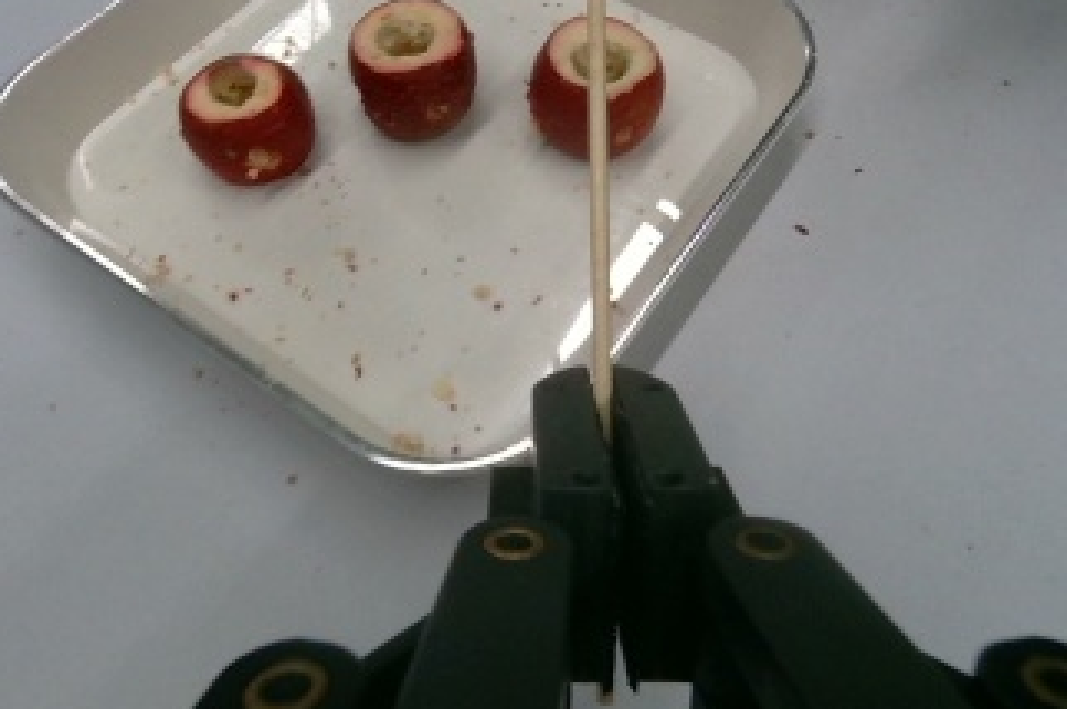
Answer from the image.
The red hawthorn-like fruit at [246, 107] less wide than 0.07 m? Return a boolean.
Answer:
True
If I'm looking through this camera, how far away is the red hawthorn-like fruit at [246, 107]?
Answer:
Approx. 0.155 m
